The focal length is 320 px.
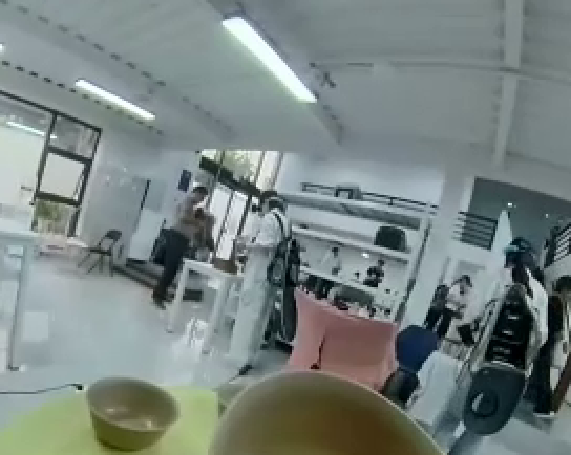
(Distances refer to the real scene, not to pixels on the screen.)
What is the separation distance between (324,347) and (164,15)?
121.77 inches

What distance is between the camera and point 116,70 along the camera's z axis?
3.524 meters

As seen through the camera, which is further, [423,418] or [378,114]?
[378,114]

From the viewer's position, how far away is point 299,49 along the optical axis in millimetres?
2954

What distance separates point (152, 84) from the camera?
400.3cm

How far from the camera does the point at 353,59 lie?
9.616 ft

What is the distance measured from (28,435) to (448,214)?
13.301 feet

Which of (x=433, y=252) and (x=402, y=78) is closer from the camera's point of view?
(x=402, y=78)

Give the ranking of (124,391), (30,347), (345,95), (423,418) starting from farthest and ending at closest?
(345,95)
(423,418)
(30,347)
(124,391)

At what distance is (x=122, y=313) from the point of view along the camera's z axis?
2.993m

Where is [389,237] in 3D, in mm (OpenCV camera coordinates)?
(1085, 87, 3407)

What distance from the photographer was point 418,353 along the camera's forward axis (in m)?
3.085

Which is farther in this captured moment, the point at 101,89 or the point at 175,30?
the point at 101,89

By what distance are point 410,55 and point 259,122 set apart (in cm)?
261.5

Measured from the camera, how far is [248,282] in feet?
8.500

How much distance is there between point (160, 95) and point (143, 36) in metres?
1.159

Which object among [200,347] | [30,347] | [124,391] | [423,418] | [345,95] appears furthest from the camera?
[345,95]

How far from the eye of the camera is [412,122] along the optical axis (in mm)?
3690

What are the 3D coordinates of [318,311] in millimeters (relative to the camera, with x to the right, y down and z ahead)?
(193, 464, 1776)

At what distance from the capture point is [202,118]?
15.753ft

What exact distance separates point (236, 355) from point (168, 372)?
0.648m

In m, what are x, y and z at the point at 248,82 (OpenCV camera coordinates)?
(-0.376, -1.713, 3.752)

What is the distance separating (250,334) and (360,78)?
263.2 centimetres
